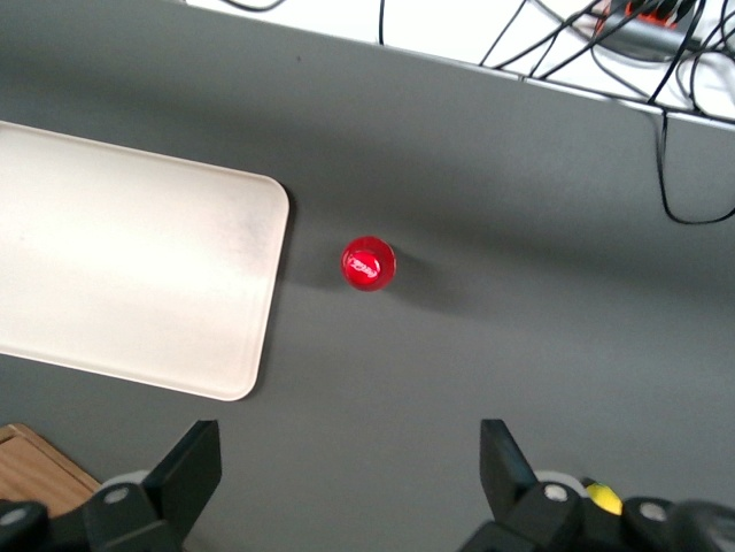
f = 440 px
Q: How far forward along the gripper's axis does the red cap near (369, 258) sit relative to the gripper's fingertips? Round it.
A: Still 19cm.
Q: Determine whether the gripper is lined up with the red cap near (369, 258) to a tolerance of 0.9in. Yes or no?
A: No
